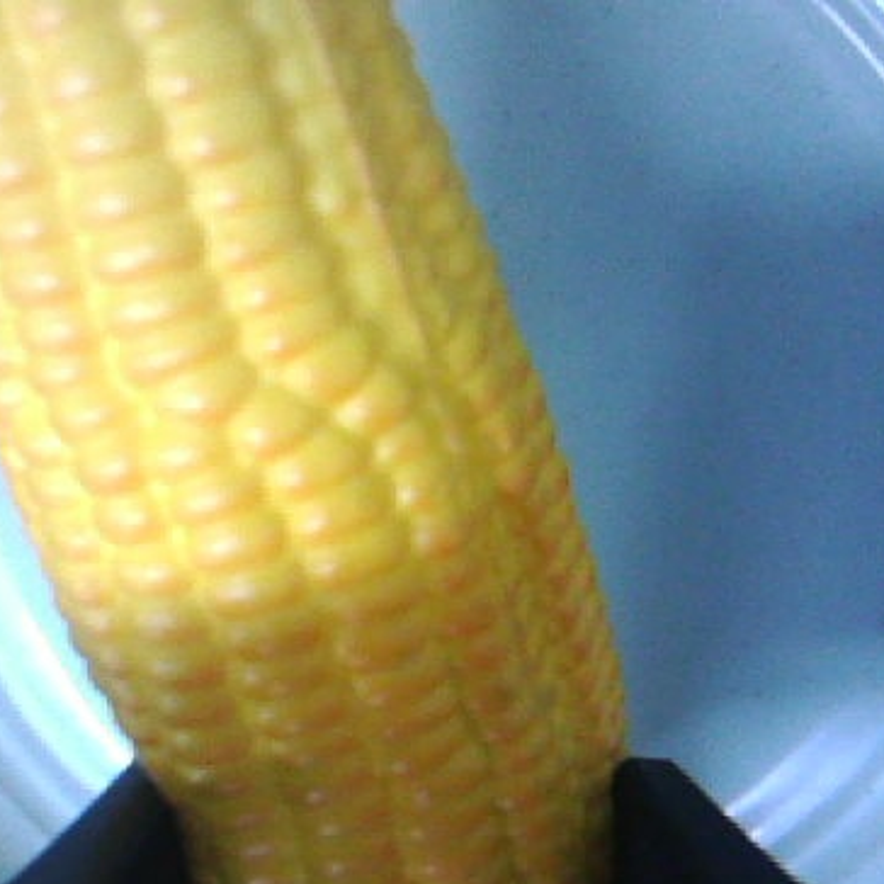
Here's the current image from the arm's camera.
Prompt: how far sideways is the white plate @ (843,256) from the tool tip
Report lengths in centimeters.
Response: I'd say 5.3 cm to the right.

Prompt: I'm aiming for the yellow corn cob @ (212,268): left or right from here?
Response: It's left for the yellow corn cob @ (212,268).

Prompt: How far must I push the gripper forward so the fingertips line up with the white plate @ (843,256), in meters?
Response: 0.048 m or so.

